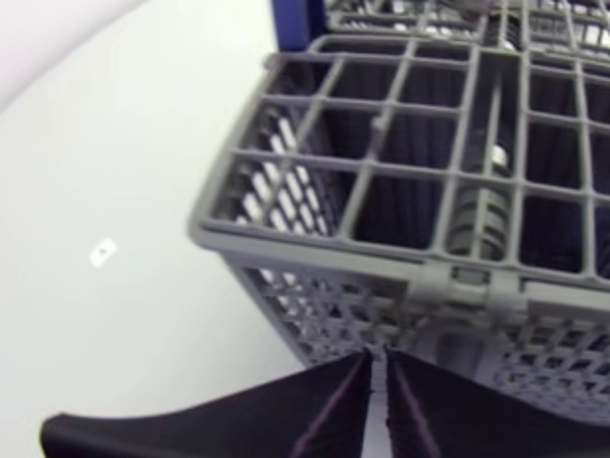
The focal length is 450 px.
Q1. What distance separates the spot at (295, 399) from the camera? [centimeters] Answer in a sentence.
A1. The estimated depth of the spot at (295, 399) from the camera is 7.0 cm.

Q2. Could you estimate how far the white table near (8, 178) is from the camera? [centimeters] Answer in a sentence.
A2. The z-distance from the camera to the white table near (8, 178) is 35.8 cm.

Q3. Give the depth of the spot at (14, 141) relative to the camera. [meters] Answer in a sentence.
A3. The camera is separated from the spot at (14, 141) by 0.399 m.

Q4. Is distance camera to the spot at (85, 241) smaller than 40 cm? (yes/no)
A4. Yes.

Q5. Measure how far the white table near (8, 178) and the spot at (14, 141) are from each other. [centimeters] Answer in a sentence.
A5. The direct distance between the white table near (8, 178) and the spot at (14, 141) works out to 6.6 cm.

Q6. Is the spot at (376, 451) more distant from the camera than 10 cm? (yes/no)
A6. Yes.

